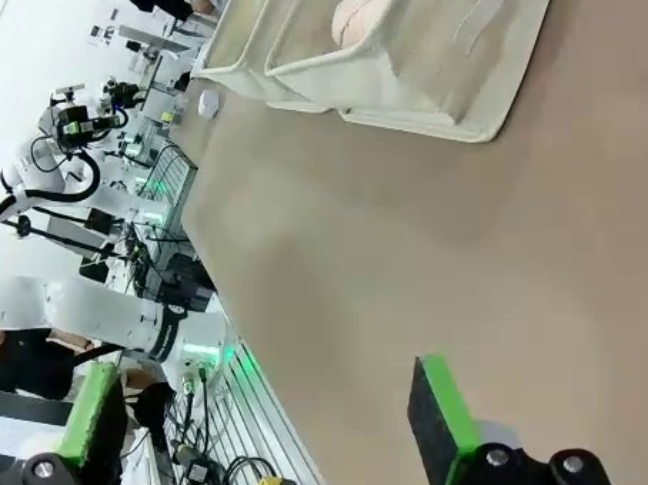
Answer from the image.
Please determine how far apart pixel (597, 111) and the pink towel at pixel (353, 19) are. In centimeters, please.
29.3 centimeters
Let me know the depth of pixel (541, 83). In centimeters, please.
36.3 centimeters
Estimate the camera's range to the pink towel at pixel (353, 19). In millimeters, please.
512 millimeters
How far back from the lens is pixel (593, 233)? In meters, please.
0.294 meters
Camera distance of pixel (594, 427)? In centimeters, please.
25.1 centimeters
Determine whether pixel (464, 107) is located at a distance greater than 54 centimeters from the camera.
no
